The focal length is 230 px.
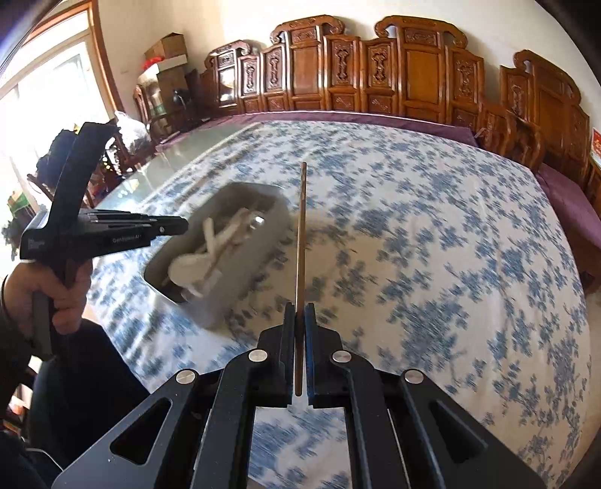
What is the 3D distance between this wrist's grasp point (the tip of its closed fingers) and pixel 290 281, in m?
0.14

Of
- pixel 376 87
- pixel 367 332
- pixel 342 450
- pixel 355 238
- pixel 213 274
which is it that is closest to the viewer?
pixel 342 450

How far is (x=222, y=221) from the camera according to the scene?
36.5cm

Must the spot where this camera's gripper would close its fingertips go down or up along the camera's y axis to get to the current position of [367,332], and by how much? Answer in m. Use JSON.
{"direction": "down", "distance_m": 0.042}

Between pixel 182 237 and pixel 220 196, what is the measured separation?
0.09 meters

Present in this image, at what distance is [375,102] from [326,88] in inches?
12.25

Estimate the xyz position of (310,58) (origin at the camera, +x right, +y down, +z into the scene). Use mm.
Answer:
(70, -1212, 1055)

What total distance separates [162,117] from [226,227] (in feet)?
5.91

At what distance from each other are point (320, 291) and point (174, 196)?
425 millimetres

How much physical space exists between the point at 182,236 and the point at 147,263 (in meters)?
0.07

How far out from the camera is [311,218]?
1.132 ft

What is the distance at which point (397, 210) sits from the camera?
1.088 ft

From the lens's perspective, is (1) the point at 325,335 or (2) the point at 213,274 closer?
(1) the point at 325,335

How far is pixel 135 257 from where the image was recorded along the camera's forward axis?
355 mm

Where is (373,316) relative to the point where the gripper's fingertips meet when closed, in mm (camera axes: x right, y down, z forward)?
(77, 28, 98)

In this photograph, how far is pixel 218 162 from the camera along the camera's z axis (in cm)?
56.5

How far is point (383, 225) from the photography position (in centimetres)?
31.3

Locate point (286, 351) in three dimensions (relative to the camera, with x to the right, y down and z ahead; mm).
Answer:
(-5, 36, 81)

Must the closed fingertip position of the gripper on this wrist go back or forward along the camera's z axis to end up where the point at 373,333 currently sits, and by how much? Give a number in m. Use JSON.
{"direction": "forward", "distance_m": 0.085}

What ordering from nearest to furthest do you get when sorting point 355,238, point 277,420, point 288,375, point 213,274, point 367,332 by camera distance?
point 288,375, point 277,420, point 367,332, point 213,274, point 355,238

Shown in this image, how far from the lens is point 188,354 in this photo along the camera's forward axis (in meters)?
0.22

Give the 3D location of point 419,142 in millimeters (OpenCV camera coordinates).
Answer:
(318, -295, 503)

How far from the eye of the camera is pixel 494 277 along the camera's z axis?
22.2 cm

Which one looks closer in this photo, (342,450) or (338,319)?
(342,450)

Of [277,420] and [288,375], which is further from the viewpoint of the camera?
[277,420]

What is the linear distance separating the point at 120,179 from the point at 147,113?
854 mm

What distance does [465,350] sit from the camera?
0.18m
